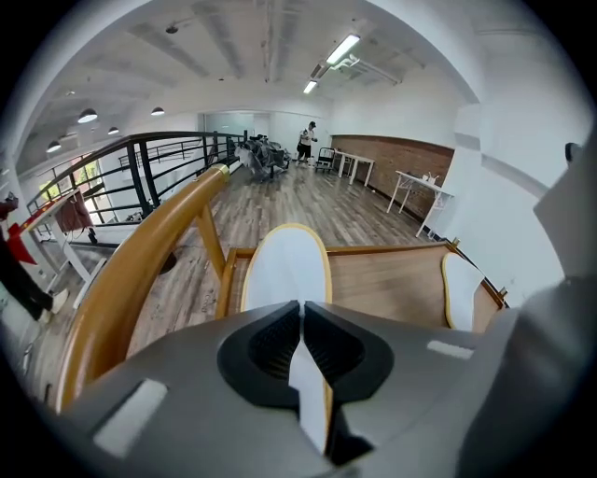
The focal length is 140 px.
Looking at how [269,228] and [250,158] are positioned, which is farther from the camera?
[250,158]

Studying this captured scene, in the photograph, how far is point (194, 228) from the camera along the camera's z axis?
4.286 ft

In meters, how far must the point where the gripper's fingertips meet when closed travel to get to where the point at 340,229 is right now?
1.593

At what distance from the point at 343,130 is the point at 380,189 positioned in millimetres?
2776

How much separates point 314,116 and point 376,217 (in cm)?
521.7

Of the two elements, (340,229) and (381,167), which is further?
(381,167)

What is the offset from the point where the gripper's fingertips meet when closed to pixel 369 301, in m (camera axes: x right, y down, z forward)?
(0.218, 0.163, 0.296)

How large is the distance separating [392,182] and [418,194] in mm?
776

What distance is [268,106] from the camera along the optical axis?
4.189 metres

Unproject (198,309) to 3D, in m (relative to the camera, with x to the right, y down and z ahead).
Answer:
(-0.612, 0.450, 0.676)

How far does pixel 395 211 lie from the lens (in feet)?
7.858

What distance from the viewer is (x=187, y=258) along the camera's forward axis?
973 mm

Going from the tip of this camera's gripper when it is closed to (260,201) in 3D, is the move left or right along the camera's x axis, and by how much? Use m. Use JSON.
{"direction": "left", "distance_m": 0.599}

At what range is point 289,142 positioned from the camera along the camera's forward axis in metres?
5.177

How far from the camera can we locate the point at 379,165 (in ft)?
10.102

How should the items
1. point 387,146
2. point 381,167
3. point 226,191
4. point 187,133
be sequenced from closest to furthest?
point 187,133 → point 226,191 → point 387,146 → point 381,167

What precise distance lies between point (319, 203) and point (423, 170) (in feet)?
6.906

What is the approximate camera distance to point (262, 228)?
1.467 meters

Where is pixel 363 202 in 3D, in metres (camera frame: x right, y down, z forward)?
(1.218, -0.631, 2.550)

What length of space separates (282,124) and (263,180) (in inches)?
144.28

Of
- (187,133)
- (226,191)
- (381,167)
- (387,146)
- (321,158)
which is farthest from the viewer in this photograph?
(321,158)

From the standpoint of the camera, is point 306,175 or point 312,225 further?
point 306,175

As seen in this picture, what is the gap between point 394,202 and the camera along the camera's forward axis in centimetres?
275.7

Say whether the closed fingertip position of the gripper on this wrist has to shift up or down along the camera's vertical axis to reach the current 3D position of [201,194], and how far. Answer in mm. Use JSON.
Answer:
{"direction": "up", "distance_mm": 94}

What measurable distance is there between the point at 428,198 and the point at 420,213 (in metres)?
0.318

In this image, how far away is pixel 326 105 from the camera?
4.368 m

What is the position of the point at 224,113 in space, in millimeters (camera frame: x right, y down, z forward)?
(-3097, -4954, 4247)
